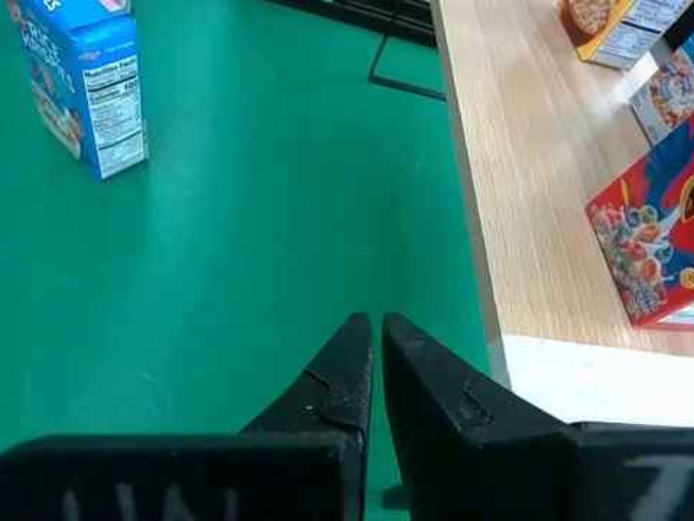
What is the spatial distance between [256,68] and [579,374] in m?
0.397

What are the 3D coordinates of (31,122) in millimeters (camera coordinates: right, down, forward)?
(-241, -105, 352)

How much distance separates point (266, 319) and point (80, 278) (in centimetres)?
12.4

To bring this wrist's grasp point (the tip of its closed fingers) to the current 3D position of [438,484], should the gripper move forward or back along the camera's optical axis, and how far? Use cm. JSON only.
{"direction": "back", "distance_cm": 4.2}

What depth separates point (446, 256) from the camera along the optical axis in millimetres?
405

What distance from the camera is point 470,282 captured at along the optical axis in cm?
39.8

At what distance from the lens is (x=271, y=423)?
0.196 feet

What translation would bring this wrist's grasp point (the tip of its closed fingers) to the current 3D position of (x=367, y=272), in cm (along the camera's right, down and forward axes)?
(0.7, -0.8, 26.3)

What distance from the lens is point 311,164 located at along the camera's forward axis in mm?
414

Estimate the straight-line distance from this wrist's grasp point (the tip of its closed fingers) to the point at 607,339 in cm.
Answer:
15.2

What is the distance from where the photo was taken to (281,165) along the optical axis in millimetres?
403

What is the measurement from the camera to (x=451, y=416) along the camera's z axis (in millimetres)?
63

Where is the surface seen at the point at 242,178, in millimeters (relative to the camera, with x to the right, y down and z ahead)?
(-86, -67, 384)

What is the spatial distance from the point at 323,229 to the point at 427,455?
12.43 inches

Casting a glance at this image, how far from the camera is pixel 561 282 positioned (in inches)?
8.80

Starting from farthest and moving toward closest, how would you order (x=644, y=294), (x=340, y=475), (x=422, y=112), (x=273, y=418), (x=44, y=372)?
(x=422, y=112)
(x=44, y=372)
(x=644, y=294)
(x=273, y=418)
(x=340, y=475)

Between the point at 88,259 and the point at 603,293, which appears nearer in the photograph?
the point at 603,293

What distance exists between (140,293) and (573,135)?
0.296 m

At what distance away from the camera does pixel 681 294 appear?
0.201 meters

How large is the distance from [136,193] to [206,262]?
0.077 m

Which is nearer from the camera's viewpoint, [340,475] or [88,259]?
[340,475]

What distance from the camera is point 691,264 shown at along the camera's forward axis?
197 mm

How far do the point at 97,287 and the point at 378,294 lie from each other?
19.7 cm

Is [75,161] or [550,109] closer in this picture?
[550,109]

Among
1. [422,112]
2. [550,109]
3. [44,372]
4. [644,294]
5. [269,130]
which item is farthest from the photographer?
[422,112]

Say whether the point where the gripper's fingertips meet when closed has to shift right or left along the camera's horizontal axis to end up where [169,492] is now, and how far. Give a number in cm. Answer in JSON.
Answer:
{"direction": "left", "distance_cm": 2.2}

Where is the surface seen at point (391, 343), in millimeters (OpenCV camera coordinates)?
(8, 16, 91)
